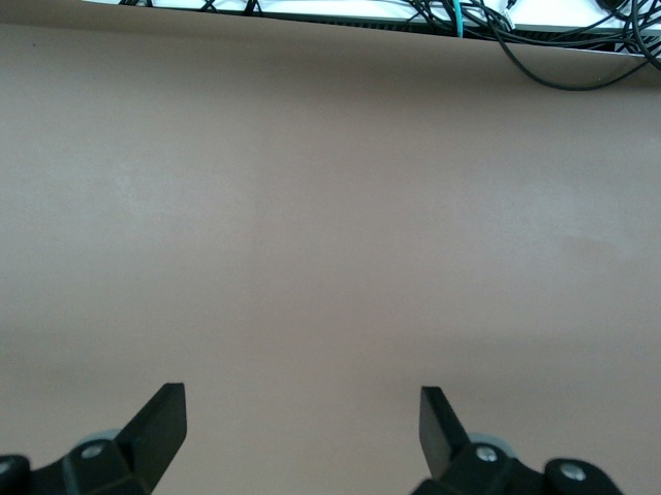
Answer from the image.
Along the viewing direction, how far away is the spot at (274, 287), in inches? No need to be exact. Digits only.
23
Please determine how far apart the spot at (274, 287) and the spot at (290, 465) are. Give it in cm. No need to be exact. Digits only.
26
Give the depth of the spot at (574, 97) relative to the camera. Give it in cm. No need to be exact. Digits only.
61
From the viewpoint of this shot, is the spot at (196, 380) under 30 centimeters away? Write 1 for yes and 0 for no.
0
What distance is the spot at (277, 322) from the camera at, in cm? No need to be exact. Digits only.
58
